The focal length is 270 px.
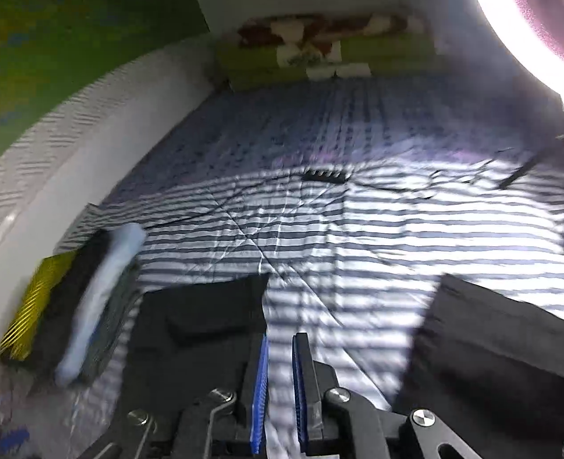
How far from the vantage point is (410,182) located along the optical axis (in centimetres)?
39.7

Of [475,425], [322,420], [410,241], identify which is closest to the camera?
[322,420]

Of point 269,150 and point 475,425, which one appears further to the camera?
point 269,150

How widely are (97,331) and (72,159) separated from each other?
66.9cm

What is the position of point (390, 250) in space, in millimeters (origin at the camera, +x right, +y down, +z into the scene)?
(132, 23, 313)

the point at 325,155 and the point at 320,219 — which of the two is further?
the point at 325,155

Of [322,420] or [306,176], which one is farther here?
[306,176]

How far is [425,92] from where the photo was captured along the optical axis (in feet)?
2.220

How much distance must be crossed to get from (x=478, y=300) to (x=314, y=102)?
72.9 cm

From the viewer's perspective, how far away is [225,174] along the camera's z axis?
23.04 inches

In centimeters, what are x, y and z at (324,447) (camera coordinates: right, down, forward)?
(1.2, 6.0, 5.8)

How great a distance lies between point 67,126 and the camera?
2.117 feet

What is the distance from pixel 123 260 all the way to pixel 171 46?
123.9cm

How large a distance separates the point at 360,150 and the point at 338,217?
0.639 feet

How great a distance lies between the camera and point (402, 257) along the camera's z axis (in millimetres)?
301

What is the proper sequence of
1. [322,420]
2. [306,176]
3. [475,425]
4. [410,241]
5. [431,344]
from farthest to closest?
[306,176], [410,241], [431,344], [475,425], [322,420]

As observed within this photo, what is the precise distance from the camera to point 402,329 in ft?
0.771

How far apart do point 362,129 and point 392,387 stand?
1.717 ft

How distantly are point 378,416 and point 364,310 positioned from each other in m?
0.214

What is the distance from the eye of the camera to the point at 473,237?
0.288 metres

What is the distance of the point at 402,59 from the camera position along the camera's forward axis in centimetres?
87.7

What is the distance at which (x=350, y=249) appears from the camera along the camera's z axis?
0.335 m

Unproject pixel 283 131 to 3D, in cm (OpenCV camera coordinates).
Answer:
(0.4, -24.9, 66.7)
